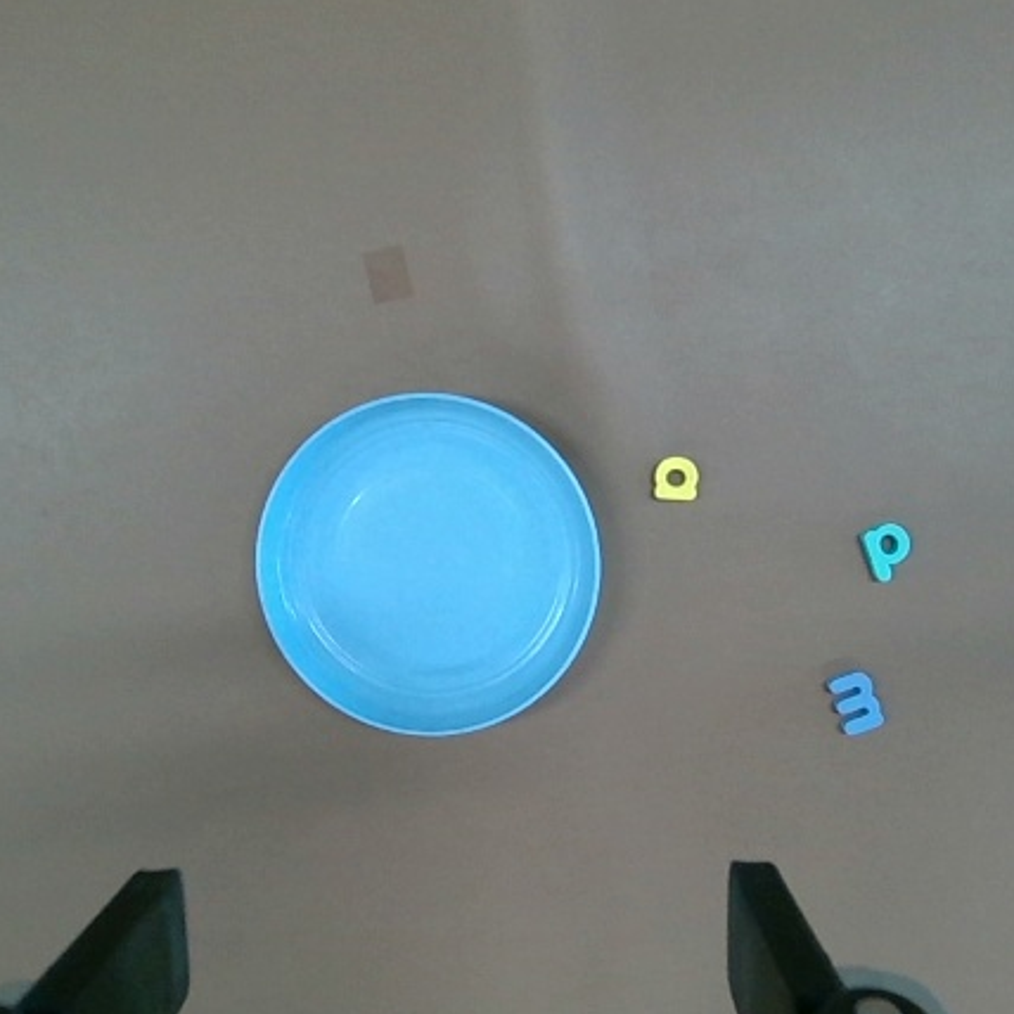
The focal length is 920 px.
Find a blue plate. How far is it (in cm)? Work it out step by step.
Pixel: (432, 565)
Edge pixels: (257, 565), (600, 565)
Apparent size = 600 − 257 = 343 px
Real size ≈ 19.8 cm
Depth = focal length × real size / apparent size = 920 × 19.8 / 343 = 53.1 cm
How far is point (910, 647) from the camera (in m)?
0.545
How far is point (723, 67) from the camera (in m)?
0.509
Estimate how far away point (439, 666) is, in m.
0.549
